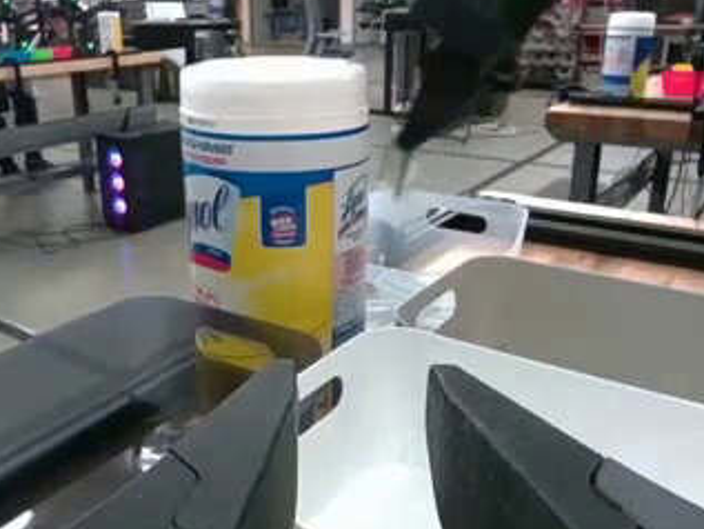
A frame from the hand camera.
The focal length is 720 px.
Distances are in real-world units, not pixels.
The segment joining the spot at pixel (398, 214) and the spot at pixel (582, 165) has a length of 1.24 metres.
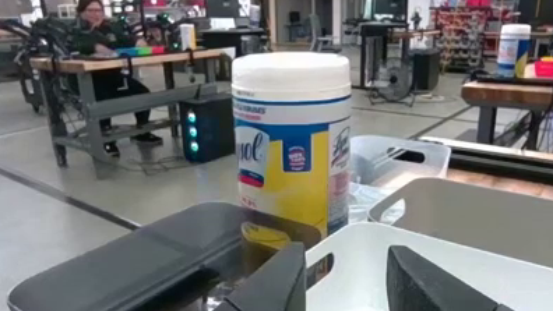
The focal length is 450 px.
The segment joining the spot at pixel (23, 52) and the spot at pixel (169, 194) has a length of 1.83 metres.
